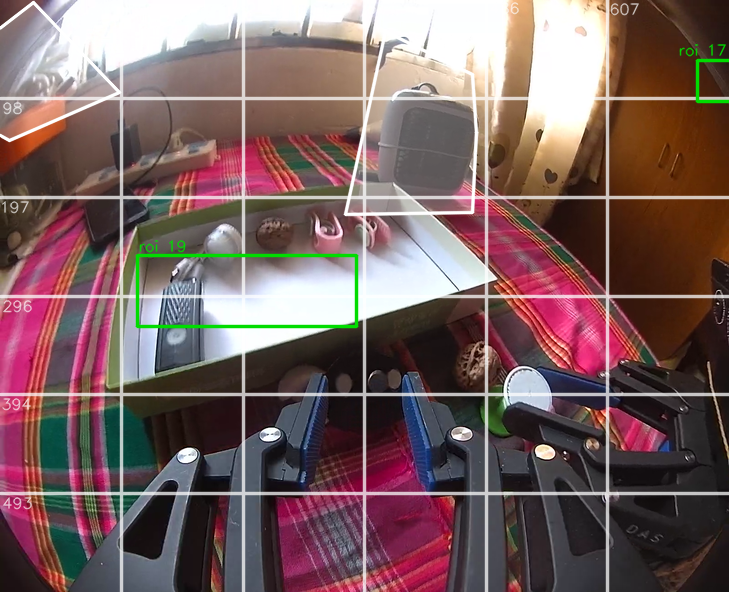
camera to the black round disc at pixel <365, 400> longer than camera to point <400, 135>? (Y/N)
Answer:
N
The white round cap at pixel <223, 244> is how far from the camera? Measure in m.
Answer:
It's roughly 0.181 m from the lens.
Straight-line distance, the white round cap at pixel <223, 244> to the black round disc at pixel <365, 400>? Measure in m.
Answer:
Roughly 0.145 m.
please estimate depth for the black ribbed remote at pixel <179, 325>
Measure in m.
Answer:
Somewhere near 0.128 m.
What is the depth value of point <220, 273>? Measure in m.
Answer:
0.189 m or so.
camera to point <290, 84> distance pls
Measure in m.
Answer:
That's 0.406 m.
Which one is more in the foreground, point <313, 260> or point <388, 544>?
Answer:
Point <388, 544>, by the look of it.
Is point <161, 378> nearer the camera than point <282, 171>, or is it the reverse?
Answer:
point <161, 378>
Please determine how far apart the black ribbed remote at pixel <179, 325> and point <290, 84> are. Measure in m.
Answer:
Roughly 0.531 m.
